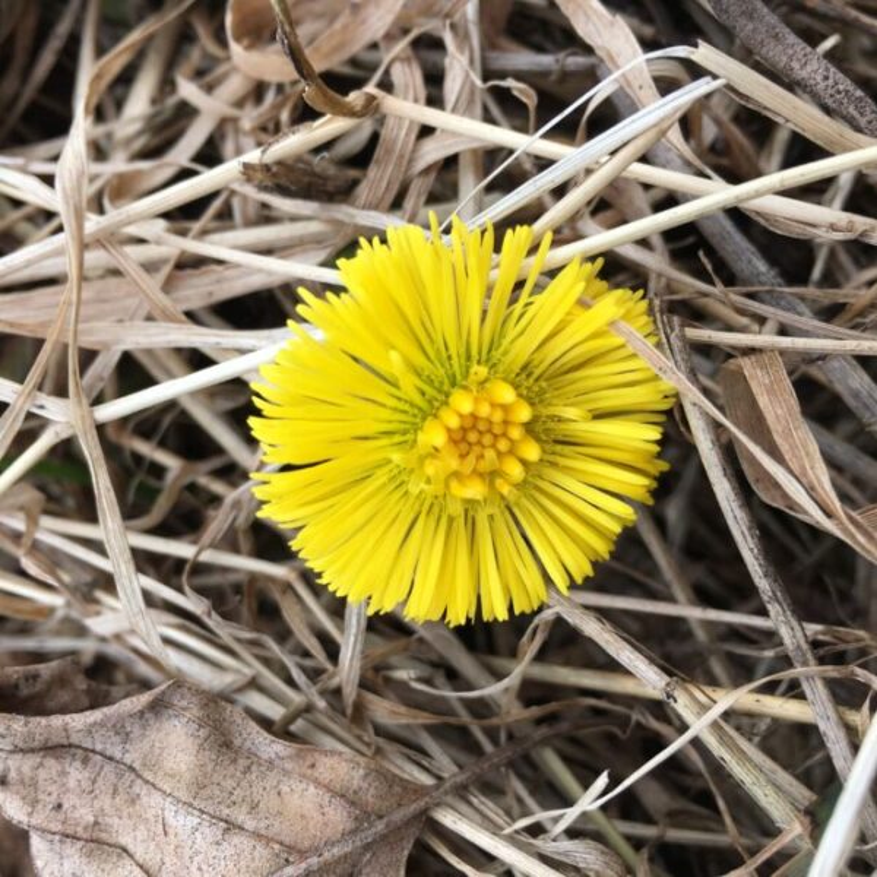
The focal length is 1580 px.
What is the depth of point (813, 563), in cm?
13.2
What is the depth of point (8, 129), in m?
0.14
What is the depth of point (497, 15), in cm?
12.9
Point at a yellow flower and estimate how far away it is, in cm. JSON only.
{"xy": [458, 424], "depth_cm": 10.6}
